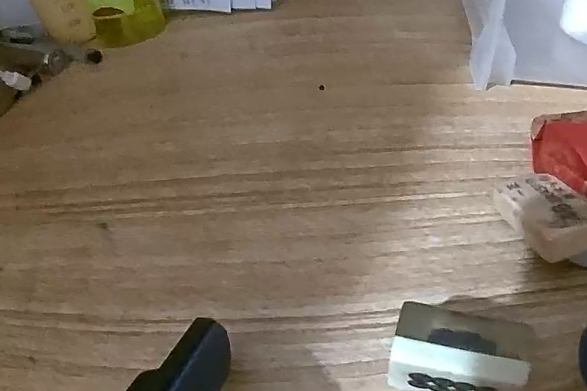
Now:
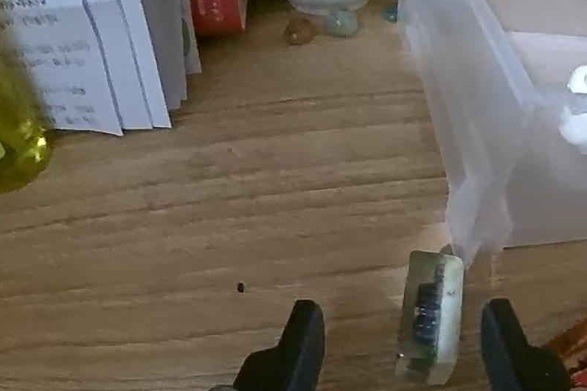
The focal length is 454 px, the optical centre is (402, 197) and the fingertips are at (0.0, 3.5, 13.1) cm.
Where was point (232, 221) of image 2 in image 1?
[316, 55]
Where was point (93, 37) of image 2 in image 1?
out of view
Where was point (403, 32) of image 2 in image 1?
out of view
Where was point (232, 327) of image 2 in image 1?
[313, 106]
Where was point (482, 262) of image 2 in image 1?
[496, 87]
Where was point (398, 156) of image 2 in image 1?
[439, 30]
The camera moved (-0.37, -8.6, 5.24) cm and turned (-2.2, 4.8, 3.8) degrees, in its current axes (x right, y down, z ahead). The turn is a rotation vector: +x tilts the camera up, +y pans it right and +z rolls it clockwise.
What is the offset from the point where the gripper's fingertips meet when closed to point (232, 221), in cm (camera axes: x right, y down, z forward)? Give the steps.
Match in image 1: (316, 55)
Lens distortion: small
Corrected for the turn = (316, 55) rotated by (2.2, -4.8, -3.8) degrees = (264, 40)
Shift in y = 40 - 221 = -181 px
Pixels from centre = 40 - 197 = -157 px
Depth = (focal length × move down - pixels from centre × move ahead) / shift = (454 × (-8.6) - (-157) × 5.24) / (-181) = (-3904.4 - (-822.68)) / (-181) = -3081.72 / (-181) = 17.0 cm
Right of the camera ≈ -6.7 cm
Down from the camera ≈ 1.0 cm
From the fingertips = (right, down, depth) - fingertips = (-6.7, 1.0, 17.0) - (0.0, 3.5, 13.1) = (-6.7, -2.5, 3.9) cm
Is that point where the fingertips would close? no
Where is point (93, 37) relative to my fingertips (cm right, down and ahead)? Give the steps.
Match in image 1: out of view, so can't triangulate
Depth by eye ≈ 14.2 cm
Right of the camera ≈ -12.4 cm
Down from the camera ≈ -6.4 cm
From the fingertips = (right, down, depth) - fingertips = (-12.4, -6.4, 14.2) - (0.0, 3.5, 13.1) = (-12.4, -9.9, 1.1) cm
Is that point where the fingertips would close? no
